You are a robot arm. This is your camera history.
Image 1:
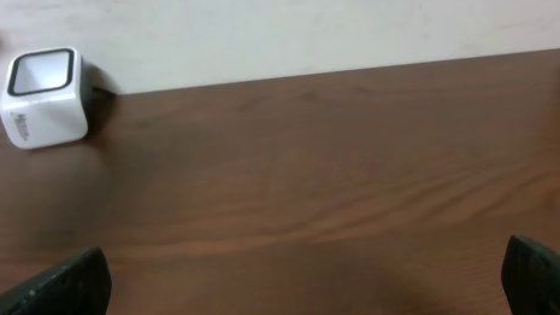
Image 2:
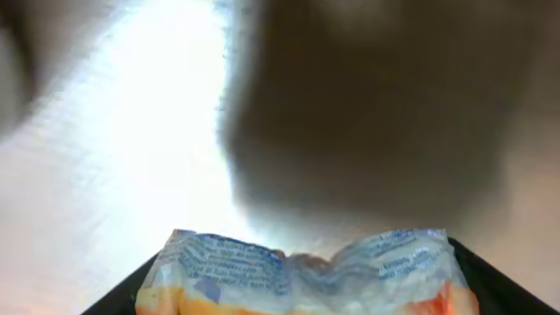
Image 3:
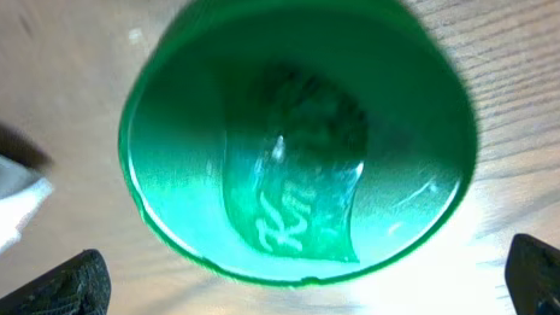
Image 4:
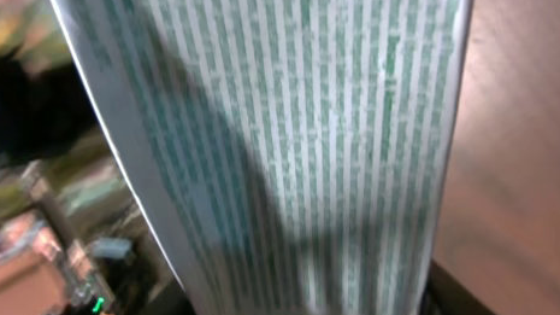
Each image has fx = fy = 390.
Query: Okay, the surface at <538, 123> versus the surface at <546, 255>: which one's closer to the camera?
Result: surface at <538, 123>
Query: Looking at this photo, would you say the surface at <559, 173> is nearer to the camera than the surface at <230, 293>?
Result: No.
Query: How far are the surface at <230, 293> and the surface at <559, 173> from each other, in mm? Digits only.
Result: 146
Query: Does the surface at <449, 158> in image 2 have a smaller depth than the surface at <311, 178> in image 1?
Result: Yes.
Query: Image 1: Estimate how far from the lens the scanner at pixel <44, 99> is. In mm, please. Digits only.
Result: 456
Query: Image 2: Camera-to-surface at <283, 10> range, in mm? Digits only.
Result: 87
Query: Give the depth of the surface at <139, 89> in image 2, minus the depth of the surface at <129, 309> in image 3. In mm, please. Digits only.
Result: -138
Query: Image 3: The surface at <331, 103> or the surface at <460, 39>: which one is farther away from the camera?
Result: surface at <460, 39>
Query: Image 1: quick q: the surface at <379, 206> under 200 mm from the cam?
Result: No.
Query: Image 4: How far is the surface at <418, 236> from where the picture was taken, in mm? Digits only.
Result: 73
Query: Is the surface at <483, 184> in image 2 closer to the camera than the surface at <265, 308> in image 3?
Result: Yes.
